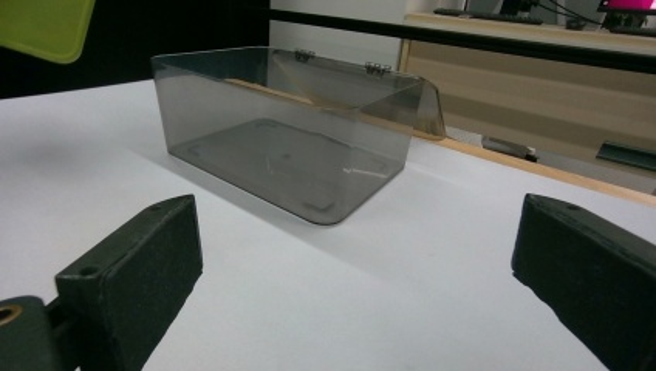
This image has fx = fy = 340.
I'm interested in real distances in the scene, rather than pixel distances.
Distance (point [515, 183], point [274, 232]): 277 millimeters
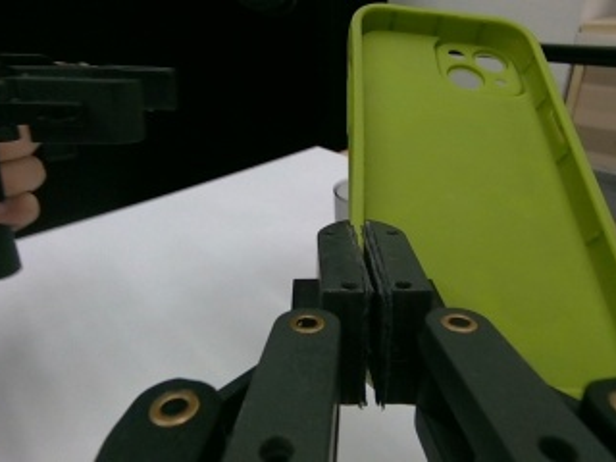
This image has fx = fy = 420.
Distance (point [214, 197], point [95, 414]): 308 millimeters
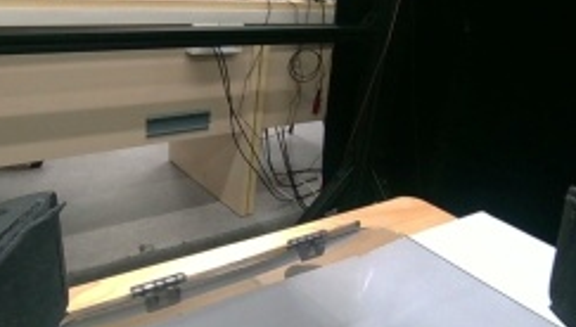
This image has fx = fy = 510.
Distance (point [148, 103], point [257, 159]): 467 millimeters
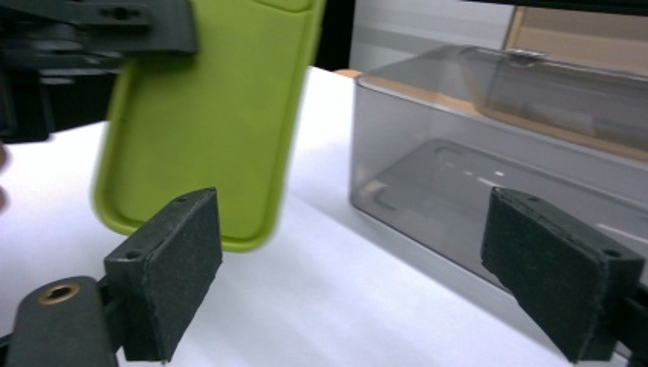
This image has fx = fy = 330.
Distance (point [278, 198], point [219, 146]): 35 millimeters
